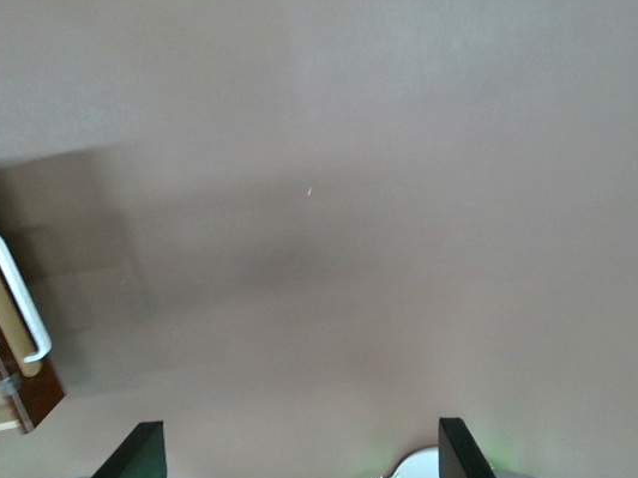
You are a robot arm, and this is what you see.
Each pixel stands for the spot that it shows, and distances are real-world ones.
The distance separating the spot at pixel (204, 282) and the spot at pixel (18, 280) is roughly 23.1cm.
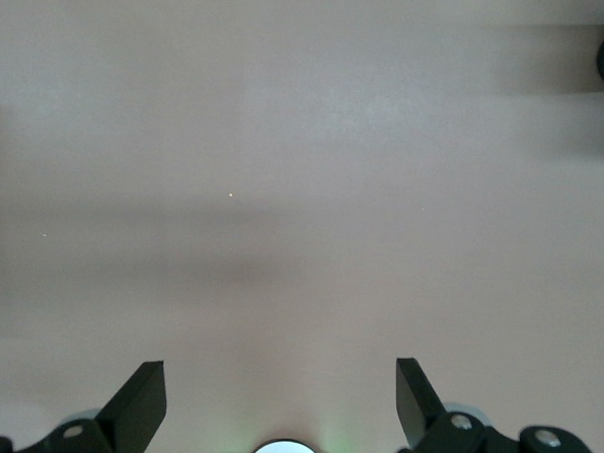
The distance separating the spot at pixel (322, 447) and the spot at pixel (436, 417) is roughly 70.8cm.
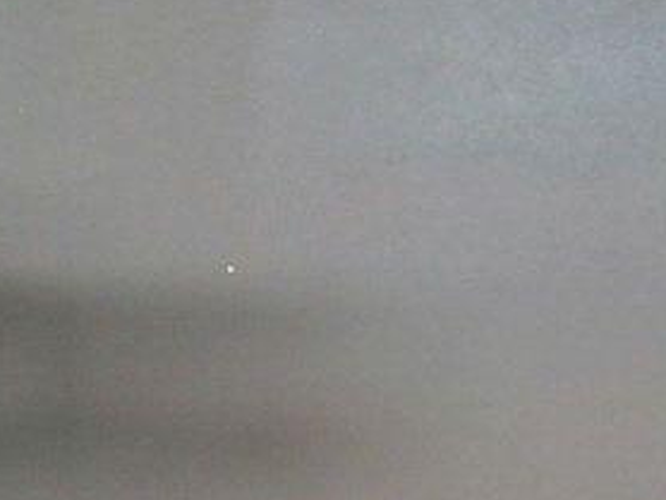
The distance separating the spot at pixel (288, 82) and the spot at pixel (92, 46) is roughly 13.1cm.
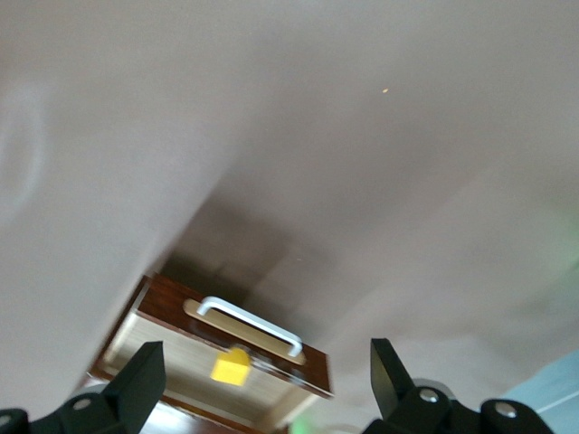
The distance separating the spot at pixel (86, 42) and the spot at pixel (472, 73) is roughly 51.0cm.
